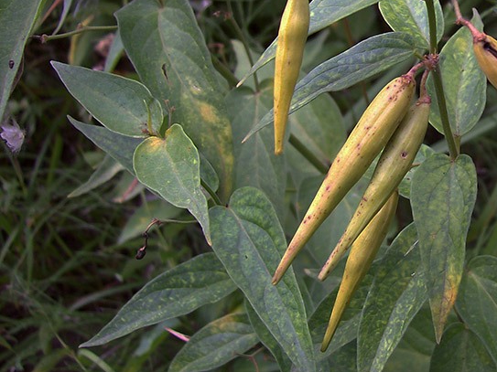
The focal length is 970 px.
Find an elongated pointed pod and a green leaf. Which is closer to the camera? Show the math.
Elongated pointed pod: pixel (352, 160), depth ≈ 22.4 cm
Green leaf: pixel (255, 271), depth ≈ 25.8 cm
Depths: 22.4 < 25.8
Answer: elongated pointed pod
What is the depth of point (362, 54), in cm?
24.0
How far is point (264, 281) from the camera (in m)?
0.255
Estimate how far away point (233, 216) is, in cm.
27.3
